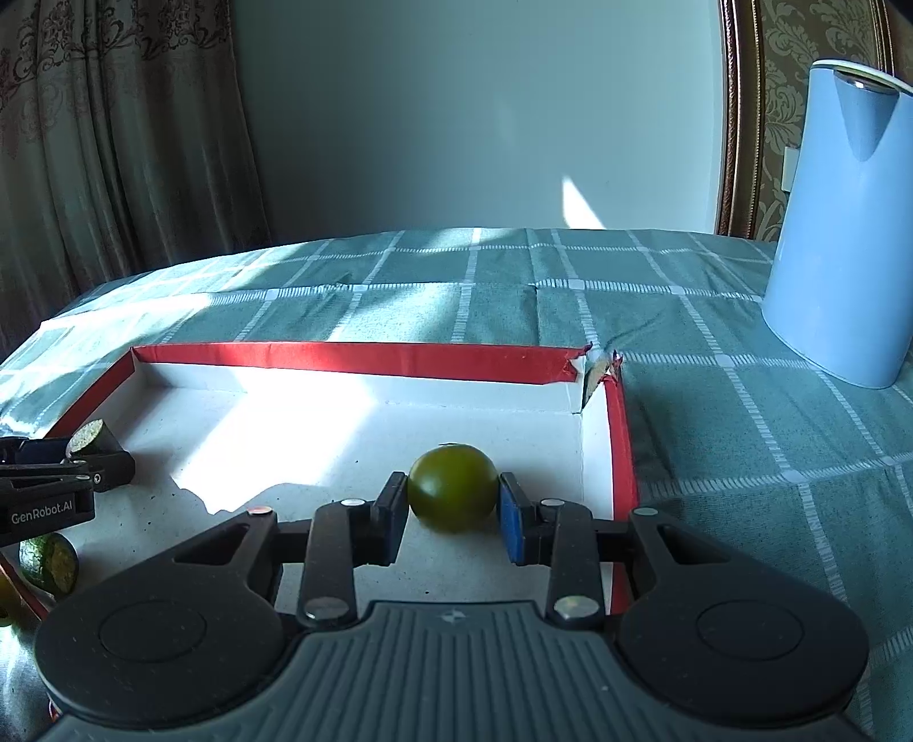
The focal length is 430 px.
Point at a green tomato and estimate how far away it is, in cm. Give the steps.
Location: (451, 488)
Edge pixels: (452, 443), (452, 531)
Apparent size = 531 - 443 = 88 px
Real size ≈ 2.8 cm
Distance = focal length · real size / apparent size = 430 · 2.8 / 88 = 13.7 cm
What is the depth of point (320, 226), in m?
1.118
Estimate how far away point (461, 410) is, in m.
0.216
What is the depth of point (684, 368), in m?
0.236
